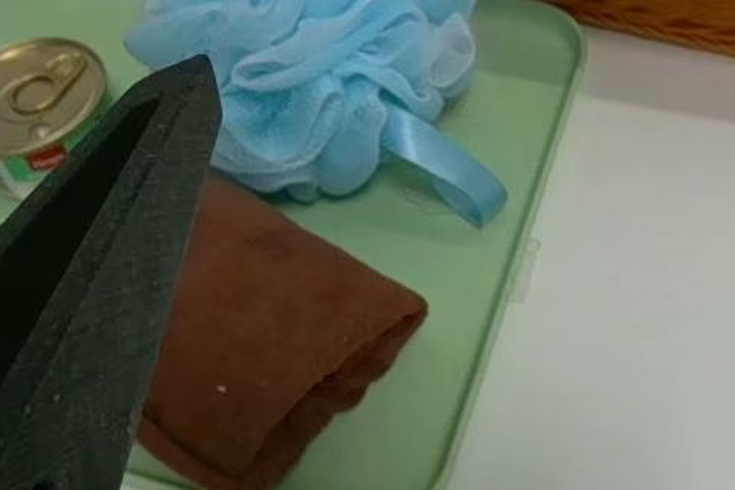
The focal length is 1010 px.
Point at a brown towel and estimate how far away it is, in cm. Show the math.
Position in the image: (294, 321)
Edge pixels: (180, 472), (322, 240)
Apparent span = √((322 - 180)² + (472 - 240)²) = 272 px
True span ≈ 8.6 cm
Depth = focal length · true span / apparent span = 1010 · 8.6 / 272 = 31.9 cm
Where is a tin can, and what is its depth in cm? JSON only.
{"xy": [25, 103], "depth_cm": 41.3}
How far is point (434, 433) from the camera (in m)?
0.35
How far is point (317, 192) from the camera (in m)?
0.41
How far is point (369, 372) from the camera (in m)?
0.36
